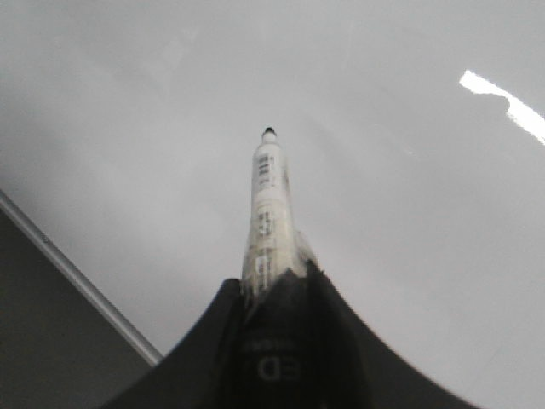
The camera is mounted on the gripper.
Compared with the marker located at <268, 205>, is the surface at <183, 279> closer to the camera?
No.
